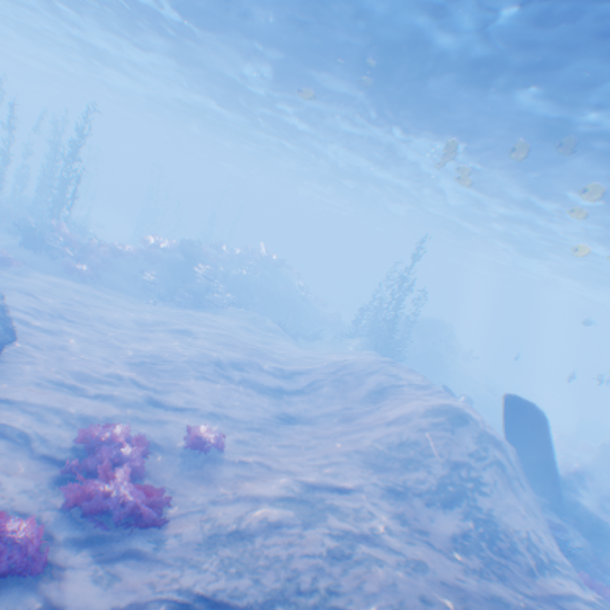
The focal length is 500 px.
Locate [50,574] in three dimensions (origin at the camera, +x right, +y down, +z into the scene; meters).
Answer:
(-3.60, 3.82, 6.43)

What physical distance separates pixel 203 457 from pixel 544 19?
1322cm

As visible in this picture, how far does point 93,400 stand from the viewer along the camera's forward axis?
39.4ft

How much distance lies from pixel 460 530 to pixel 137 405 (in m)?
8.10

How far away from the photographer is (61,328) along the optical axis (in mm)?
16372

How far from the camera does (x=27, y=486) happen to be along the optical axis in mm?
8011

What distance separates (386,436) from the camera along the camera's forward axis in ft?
42.0

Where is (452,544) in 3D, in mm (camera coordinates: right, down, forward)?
(2671, 4452, 9185)

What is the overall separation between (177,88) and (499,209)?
23.7 m

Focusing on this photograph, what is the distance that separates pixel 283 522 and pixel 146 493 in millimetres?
2572

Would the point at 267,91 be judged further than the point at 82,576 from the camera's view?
Yes

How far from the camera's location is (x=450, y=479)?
11.1 m

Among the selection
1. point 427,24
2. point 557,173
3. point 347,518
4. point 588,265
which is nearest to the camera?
point 347,518

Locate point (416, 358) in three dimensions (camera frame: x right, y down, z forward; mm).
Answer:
(8111, 4202, 38414)

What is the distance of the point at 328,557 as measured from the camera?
7678 millimetres

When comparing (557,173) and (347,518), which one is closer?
(347,518)

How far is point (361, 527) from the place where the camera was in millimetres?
8782

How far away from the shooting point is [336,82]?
23.2 meters

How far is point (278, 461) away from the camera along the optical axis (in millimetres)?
11321

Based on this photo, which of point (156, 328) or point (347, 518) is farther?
point (156, 328)

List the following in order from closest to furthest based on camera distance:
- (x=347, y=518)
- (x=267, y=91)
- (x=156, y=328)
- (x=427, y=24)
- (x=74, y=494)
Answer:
(x=74, y=494) → (x=347, y=518) → (x=427, y=24) → (x=156, y=328) → (x=267, y=91)

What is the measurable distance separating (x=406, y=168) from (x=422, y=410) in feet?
76.2

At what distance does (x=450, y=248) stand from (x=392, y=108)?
43867 mm
